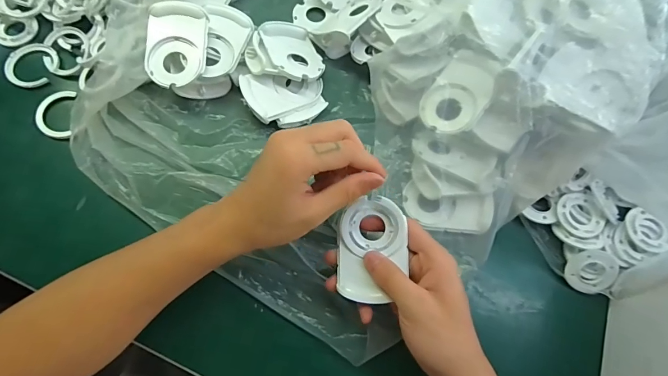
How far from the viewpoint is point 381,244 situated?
0.310 meters

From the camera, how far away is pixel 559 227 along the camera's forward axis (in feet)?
1.252

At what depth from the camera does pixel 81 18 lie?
378 millimetres

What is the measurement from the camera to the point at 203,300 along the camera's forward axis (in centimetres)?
34.0

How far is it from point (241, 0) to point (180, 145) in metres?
0.198

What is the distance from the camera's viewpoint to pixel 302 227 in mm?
268

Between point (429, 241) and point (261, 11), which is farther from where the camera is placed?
point (261, 11)

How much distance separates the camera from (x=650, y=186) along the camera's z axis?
12.11 inches

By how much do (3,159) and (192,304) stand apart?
0.233 meters

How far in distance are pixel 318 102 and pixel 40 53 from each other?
303mm

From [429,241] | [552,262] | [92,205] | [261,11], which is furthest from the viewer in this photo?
[261,11]

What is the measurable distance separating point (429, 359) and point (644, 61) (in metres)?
0.296

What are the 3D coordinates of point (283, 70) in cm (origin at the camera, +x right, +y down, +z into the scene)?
(-5.1, -11.8, 36.9)

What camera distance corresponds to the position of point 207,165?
0.362 m

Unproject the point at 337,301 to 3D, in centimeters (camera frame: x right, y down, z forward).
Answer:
(0.2, 10.2, 34.1)

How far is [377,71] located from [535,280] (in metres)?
0.258

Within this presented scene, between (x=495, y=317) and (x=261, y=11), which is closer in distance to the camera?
(x=495, y=317)

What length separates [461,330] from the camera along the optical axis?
272 millimetres

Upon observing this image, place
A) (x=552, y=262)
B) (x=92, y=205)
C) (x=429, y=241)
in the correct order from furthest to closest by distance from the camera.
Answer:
(x=552, y=262)
(x=92, y=205)
(x=429, y=241)

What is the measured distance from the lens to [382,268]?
294 millimetres

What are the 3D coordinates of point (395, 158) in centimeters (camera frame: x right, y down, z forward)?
(6.0, -3.0, 37.1)

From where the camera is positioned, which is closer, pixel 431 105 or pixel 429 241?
pixel 429 241
